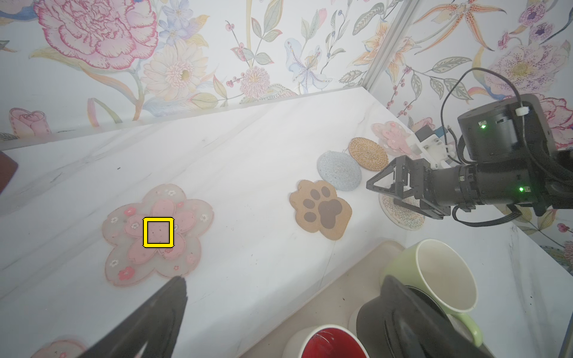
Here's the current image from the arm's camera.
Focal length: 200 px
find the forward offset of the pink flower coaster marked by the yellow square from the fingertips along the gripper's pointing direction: 7.1 in
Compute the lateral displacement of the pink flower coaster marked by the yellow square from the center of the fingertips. left 7.5 in
